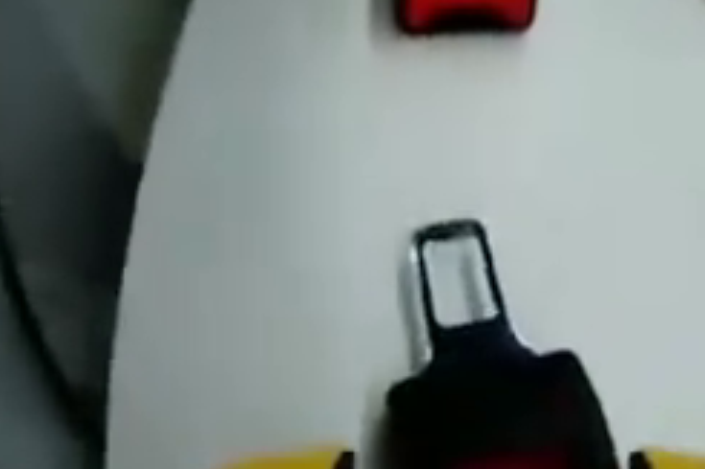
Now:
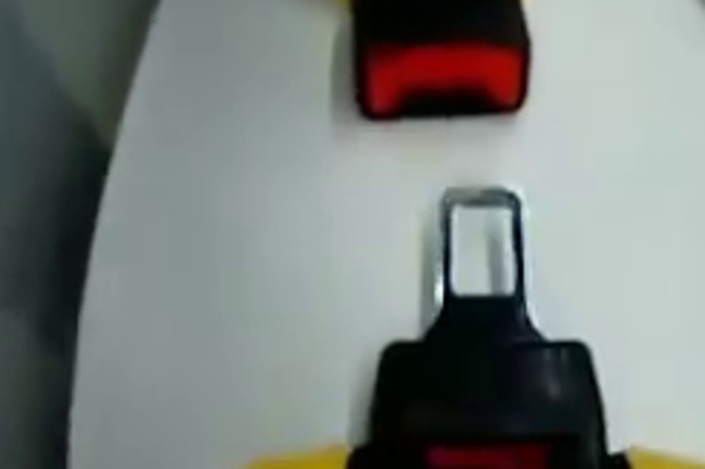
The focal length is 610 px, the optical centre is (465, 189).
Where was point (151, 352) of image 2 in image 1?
[205, 222]
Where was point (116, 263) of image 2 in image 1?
[175, 153]
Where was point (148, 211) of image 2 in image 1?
[204, 112]
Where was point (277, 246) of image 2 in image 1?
[320, 136]
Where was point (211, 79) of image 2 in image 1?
[259, 11]
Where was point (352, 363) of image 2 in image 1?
[383, 226]
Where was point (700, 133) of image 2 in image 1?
[674, 63]
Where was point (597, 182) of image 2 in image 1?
[587, 94]
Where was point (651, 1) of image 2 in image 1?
out of view
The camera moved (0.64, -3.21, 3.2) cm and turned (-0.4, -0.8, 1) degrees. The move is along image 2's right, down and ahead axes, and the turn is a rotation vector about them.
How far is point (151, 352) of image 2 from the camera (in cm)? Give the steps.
Match in image 1: (205, 222)
Lens distortion: too large to triangulate
Depth by eye ≈ 13.7 cm
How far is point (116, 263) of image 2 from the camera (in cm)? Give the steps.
Match in image 1: (175, 153)
Lens distortion: too large to triangulate
Depth by eye ≈ 15.0 cm
